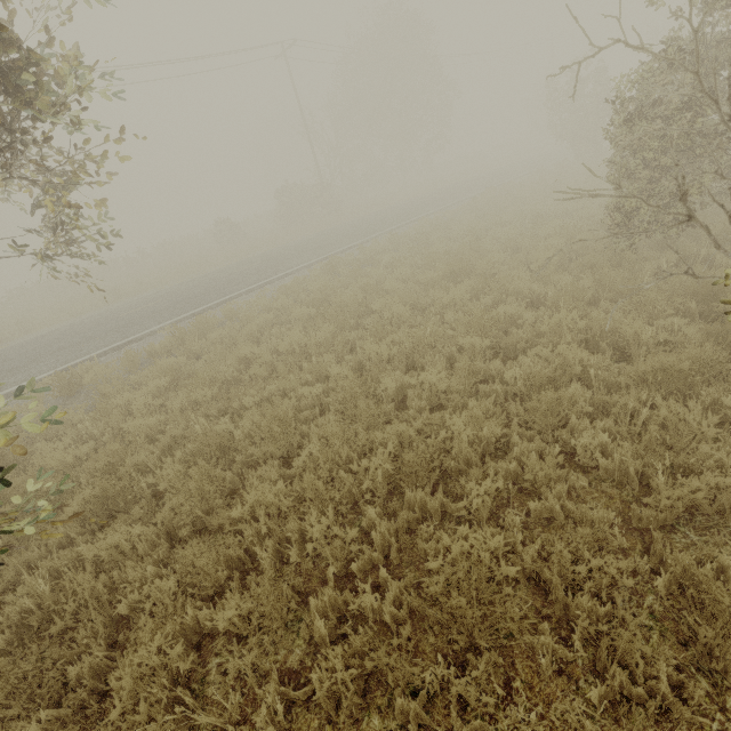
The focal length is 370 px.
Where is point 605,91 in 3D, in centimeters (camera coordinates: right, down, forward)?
(1469, -1671, 2233)

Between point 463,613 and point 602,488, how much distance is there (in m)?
2.05

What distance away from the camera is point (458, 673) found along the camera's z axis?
95.3 inches

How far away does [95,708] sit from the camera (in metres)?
2.92

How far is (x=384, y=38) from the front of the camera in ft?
100

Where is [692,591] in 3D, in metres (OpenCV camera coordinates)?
(2.02, 1.39, 2.25)

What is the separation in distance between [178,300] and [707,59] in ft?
51.8

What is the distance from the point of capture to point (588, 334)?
5645mm

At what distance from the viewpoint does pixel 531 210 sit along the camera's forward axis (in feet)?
43.8

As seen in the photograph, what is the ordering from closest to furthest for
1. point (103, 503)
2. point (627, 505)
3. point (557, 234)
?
point (627, 505)
point (103, 503)
point (557, 234)

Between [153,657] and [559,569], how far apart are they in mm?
3208

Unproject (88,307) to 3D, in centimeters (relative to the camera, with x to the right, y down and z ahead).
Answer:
(-1507, -314, 1989)

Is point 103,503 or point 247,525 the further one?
point 103,503

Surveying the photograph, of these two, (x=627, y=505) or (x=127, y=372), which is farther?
(x=127, y=372)

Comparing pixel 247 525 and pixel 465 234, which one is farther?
pixel 465 234

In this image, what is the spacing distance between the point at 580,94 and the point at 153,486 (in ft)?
105

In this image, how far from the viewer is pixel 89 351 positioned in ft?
36.8

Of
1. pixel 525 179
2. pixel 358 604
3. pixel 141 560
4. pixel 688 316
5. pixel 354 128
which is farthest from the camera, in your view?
pixel 354 128

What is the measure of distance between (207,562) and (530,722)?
2889 millimetres

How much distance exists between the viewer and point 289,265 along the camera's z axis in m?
15.9

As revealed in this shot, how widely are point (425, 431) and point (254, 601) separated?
2.59 meters

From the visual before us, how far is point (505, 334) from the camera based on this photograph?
6941mm

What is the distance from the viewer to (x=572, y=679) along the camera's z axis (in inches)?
98.1
